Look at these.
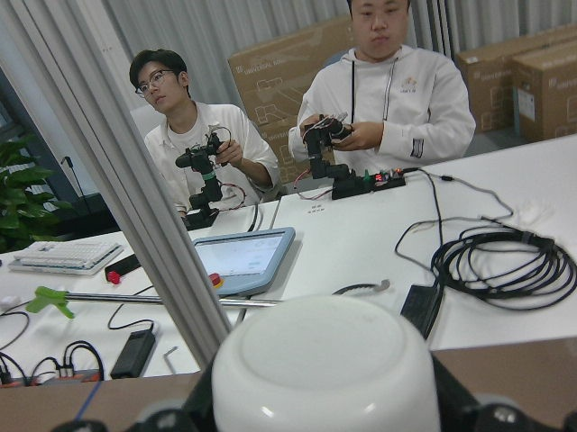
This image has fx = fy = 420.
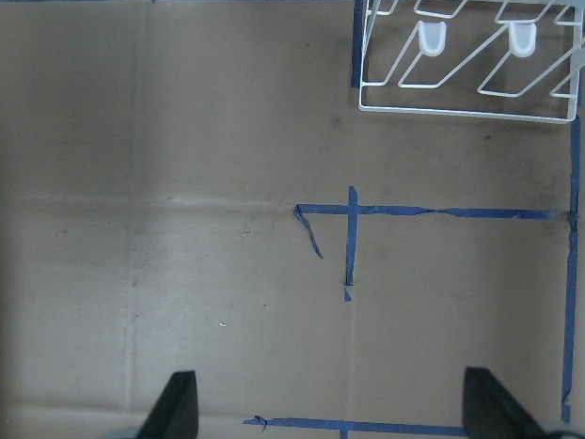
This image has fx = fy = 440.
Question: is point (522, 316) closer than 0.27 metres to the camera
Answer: No

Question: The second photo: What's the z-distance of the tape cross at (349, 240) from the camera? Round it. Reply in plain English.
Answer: From where the picture was taken, the tape cross at (349, 240) is about 0.49 metres away.

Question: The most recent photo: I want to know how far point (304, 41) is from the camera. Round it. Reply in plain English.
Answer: Point (304, 41) sits 0.49 metres from the camera.

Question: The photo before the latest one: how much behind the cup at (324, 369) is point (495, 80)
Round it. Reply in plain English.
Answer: Relative to the cup at (324, 369), point (495, 80) is further back by 2.53 metres.

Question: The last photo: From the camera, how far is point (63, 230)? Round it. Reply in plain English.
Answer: The distance from the camera to point (63, 230) is 0.51 metres.

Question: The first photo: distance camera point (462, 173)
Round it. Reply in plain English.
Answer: The estimated depth of point (462, 173) from the camera is 1.06 metres.

